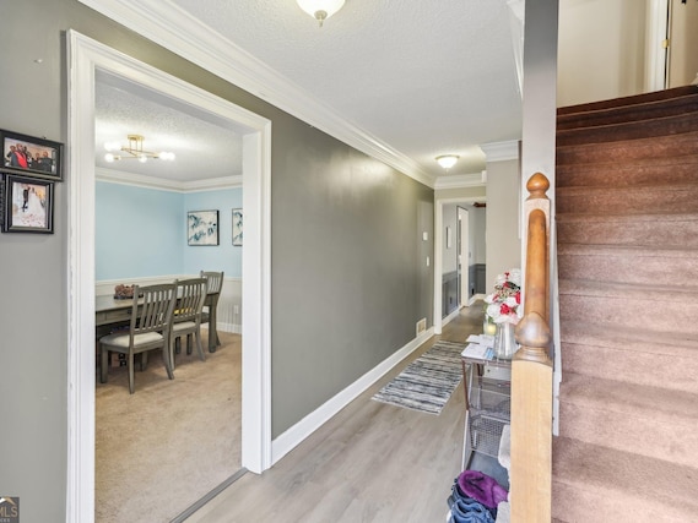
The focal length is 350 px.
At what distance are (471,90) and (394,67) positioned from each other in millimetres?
656

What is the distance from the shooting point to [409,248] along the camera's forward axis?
15.3ft

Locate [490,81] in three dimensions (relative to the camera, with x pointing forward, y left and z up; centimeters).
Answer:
(233, -91, 117)

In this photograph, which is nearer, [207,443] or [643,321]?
[643,321]

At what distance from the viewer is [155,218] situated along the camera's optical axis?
5582mm

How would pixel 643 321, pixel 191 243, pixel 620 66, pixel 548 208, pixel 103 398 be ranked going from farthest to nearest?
pixel 191 243 > pixel 620 66 > pixel 103 398 > pixel 643 321 > pixel 548 208

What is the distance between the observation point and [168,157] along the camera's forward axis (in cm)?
375

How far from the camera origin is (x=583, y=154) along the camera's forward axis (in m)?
2.55

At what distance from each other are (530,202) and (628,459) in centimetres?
98

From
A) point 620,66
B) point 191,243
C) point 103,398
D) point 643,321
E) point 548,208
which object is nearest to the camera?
point 548,208

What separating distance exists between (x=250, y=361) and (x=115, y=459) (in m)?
1.11

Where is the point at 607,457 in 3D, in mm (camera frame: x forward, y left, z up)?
(1292, -911, -693)

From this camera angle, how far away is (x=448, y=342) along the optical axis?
523 cm

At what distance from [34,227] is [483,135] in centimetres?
346

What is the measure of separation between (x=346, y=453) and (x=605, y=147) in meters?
2.75

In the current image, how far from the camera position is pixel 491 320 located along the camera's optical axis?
237cm

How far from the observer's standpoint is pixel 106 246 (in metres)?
4.93

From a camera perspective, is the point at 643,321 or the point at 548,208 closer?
the point at 548,208

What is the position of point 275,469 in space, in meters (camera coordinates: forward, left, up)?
(2.21, 0.47, -1.31)

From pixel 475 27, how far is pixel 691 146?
1612 mm

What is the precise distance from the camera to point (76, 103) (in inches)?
48.4

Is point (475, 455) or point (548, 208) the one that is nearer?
point (548, 208)

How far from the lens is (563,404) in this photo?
141 centimetres
